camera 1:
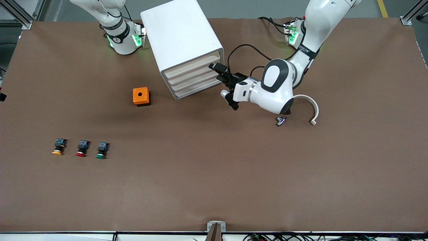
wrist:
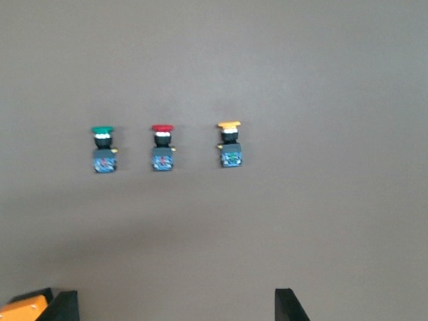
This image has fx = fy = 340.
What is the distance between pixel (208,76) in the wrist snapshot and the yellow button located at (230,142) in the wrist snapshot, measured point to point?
Roughly 12.3 centimeters.

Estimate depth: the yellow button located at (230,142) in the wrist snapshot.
Roughly 59.3 centimeters.

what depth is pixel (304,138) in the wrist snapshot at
Roughly 62.0 centimeters.

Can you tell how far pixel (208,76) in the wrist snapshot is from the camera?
Roughly 59.2 centimeters.

